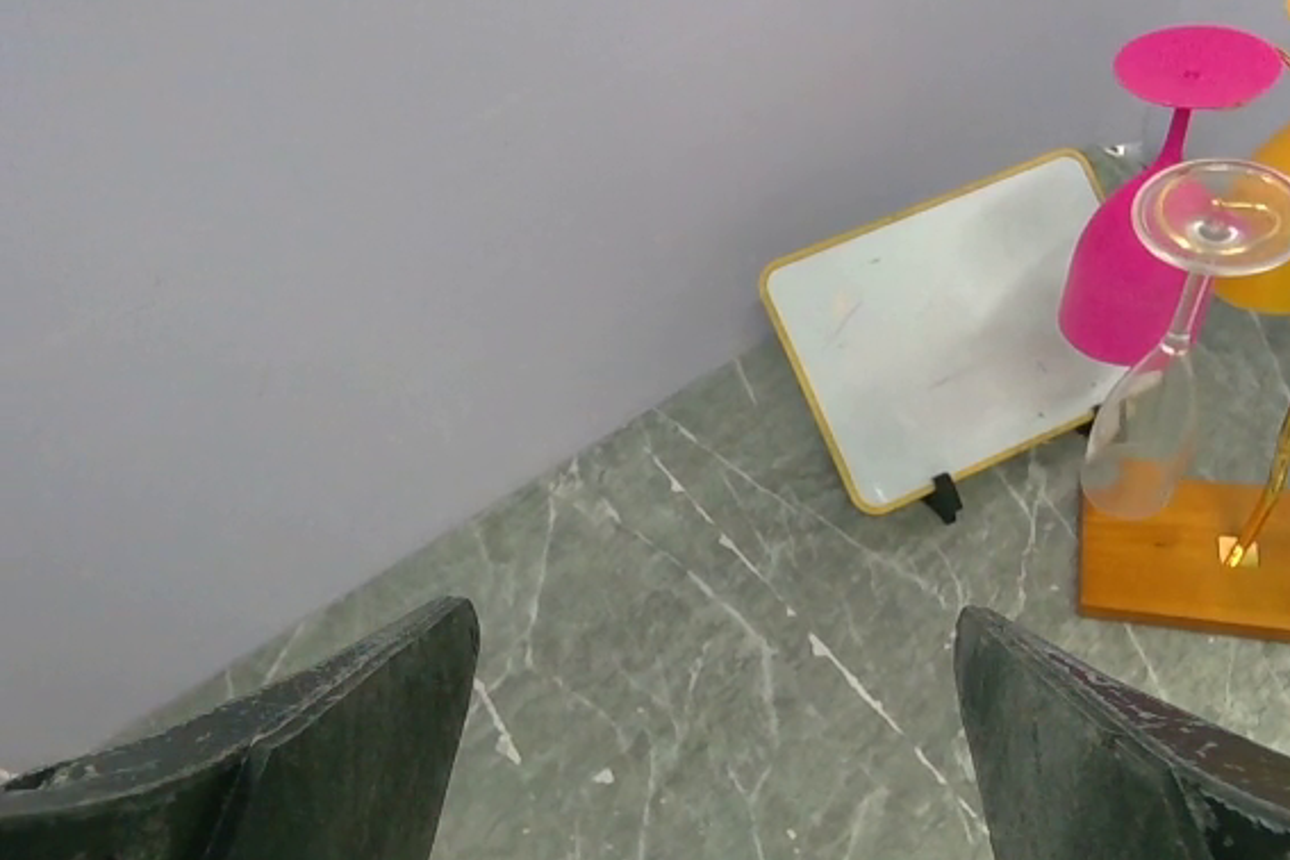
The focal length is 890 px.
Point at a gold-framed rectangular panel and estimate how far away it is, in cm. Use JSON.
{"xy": [952, 324], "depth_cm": 70.3}
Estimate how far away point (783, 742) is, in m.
0.61
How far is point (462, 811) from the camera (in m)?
0.62
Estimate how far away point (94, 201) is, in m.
0.47
